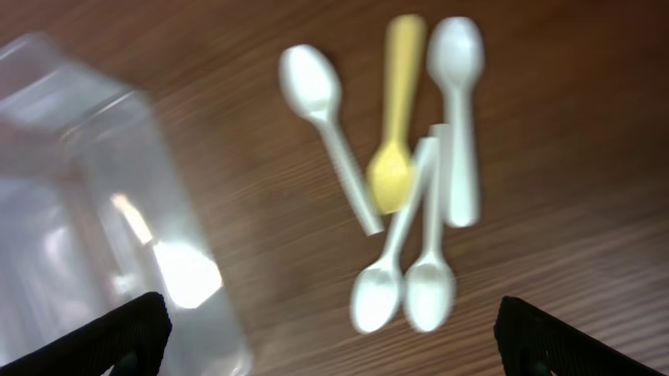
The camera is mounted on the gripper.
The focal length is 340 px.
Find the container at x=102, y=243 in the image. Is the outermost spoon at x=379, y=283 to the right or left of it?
right
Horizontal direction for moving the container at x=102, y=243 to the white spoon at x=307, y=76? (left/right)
right
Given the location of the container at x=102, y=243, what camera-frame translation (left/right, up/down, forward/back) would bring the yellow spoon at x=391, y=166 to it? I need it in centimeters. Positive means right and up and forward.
-27.6, -7.3, +6.0
